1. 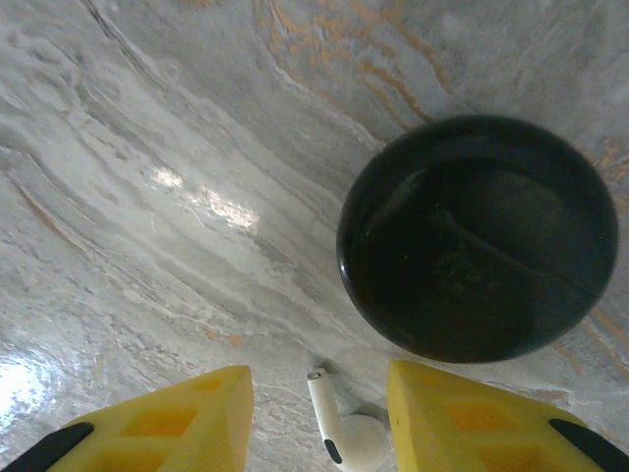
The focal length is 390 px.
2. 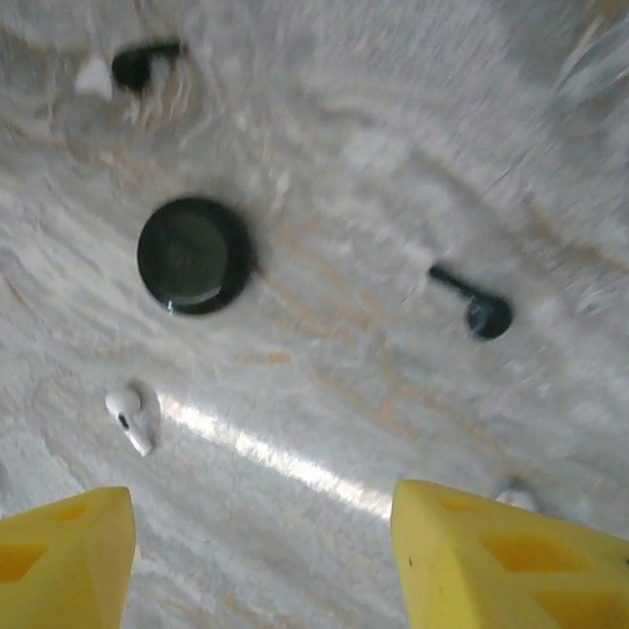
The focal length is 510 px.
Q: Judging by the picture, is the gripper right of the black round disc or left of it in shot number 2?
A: right
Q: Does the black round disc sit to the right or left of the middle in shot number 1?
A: right
